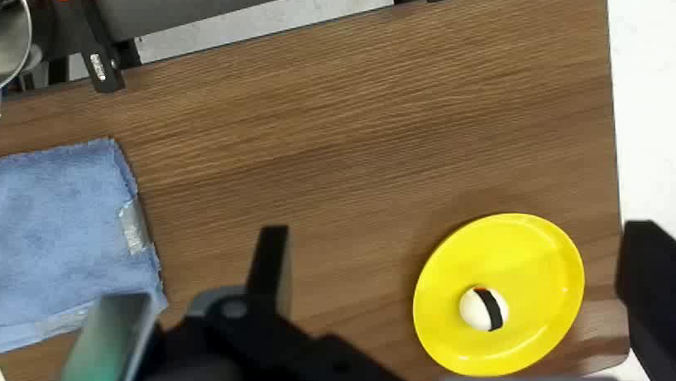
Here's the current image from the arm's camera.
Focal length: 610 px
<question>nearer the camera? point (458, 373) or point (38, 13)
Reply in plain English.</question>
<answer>Point (38, 13) is nearer.</answer>
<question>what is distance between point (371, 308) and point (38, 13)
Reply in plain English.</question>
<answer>I'd say 0.391 m.</answer>
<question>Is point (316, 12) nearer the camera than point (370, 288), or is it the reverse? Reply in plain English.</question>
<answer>I'd say point (370, 288).</answer>
